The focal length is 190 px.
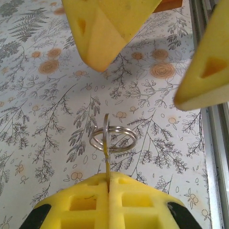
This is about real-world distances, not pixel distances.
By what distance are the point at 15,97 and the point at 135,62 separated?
211 mm

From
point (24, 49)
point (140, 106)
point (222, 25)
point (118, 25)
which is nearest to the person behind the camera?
point (222, 25)

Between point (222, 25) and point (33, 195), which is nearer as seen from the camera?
point (222, 25)

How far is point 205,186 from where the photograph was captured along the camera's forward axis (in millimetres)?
196

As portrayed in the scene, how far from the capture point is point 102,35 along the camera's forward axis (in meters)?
0.077

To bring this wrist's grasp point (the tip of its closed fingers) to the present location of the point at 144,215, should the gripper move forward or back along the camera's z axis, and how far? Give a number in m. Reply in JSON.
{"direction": "back", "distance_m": 0.035}

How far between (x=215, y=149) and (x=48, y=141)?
209 mm

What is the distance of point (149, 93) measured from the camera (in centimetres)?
27.6

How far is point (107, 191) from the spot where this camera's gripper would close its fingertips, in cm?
2.1

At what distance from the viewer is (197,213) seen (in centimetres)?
18.2

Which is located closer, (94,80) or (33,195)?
(33,195)

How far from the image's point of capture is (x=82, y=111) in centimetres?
27.0

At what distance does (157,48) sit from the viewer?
334 mm

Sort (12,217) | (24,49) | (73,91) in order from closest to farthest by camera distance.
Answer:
(12,217), (73,91), (24,49)

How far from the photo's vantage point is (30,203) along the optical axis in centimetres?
20.2

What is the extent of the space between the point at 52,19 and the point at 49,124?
0.311m

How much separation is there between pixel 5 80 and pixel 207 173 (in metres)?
0.348

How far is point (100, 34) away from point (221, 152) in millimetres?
206

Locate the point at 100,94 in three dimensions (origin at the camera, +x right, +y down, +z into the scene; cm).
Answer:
(-2.2, -3.0, 28.5)

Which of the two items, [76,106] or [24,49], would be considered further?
[24,49]

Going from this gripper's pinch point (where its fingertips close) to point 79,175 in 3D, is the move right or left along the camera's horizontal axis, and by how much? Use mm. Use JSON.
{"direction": "left", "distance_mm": 38}

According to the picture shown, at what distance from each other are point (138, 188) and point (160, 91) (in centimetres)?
22.0

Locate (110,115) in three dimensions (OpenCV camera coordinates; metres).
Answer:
(-0.005, 0.002, 0.260)

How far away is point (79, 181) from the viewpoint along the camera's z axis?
8.31 inches

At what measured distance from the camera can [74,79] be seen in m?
0.311

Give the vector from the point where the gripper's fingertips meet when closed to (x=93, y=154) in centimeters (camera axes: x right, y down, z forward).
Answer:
(-2.3, 1.5, 13.6)

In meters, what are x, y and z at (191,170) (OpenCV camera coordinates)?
(0.084, 0.062, 0.207)
